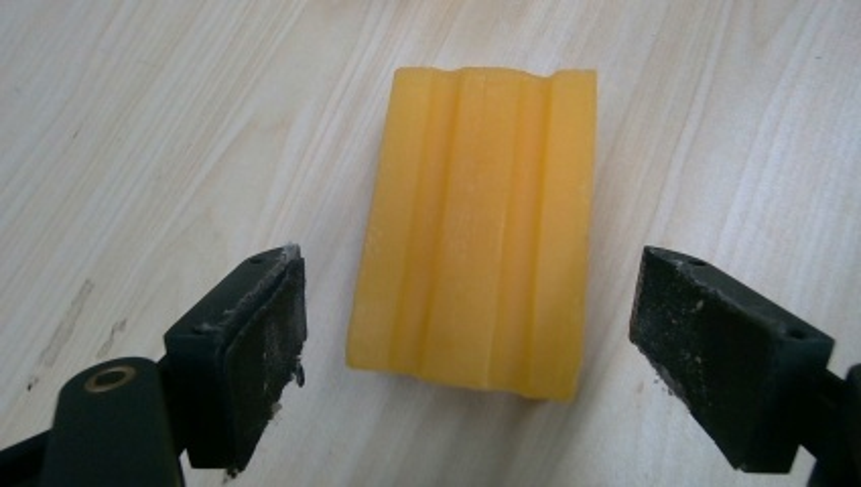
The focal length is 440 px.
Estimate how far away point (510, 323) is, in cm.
12.9
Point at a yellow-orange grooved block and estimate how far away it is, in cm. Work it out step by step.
Pixel: (470, 303)
Edges: (462, 384), (483, 70)
Size in the image = sqrt((483 - 462)^2 + (384 - 70)^2) = 315 px
Physical size ≈ 10.1 cm
Depth = focal length * physical size / size in the image = 440 * 10.1 / 315 = 14.1 cm
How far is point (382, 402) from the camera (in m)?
0.161
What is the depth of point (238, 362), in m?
0.068
